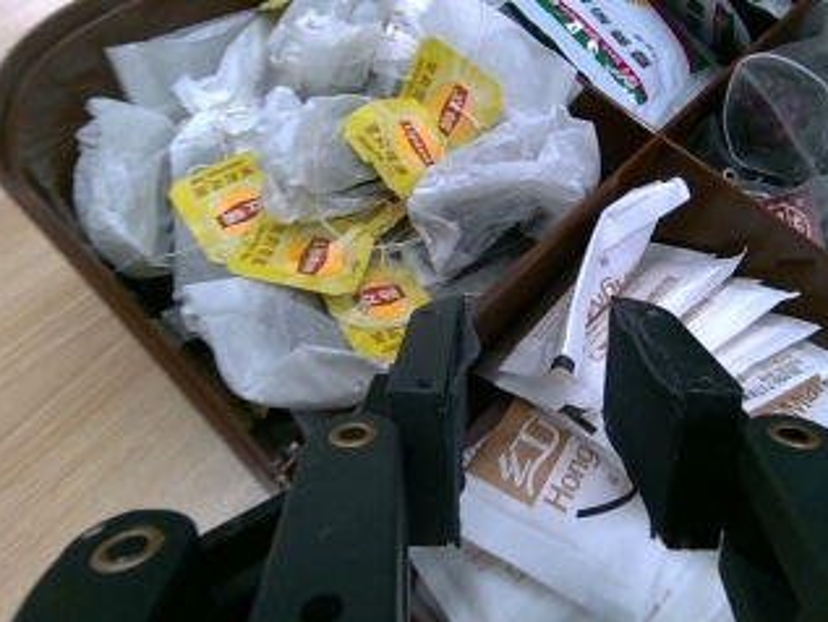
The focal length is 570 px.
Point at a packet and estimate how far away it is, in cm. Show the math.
Pixel: (309, 257)
Endpoints: (235, 248), (367, 263)
Span in the image = sqrt((367 - 235)^2 + (263 - 248)^2) = 133 px
True span ≈ 3.3 cm
Depth = focal length * true span / span in the image = 570 * 3.3 / 133 = 14.1 cm
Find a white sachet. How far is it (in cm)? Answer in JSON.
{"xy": [291, 364], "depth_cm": 11.6}
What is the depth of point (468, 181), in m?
0.134
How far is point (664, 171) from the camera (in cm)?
15.5
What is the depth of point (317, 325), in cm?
13.5
